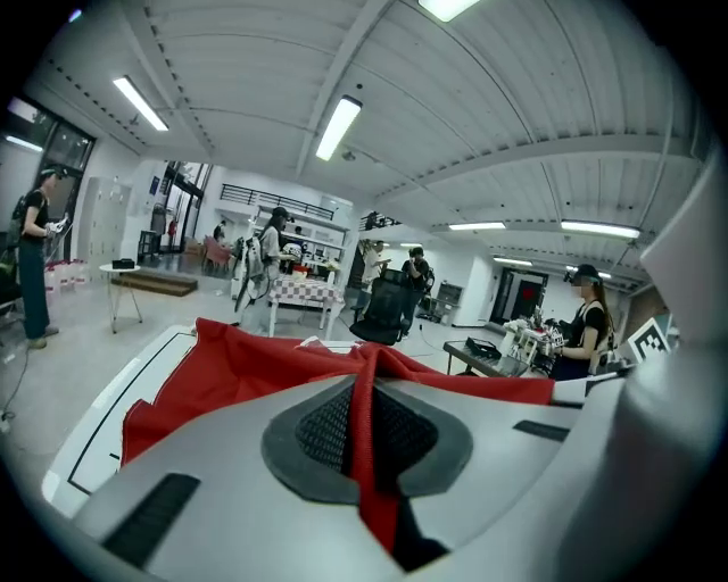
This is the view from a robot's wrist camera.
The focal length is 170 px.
What's the camera's distance to pixel (347,263)? -> 3.67 m.
Which is at a greater distance from the camera, pixel (249,277) or pixel (209,309)? -> Pixel (209,309).
Next: depth of pixel (463,277) minus depth of pixel (414,167). -> 2.41 m.
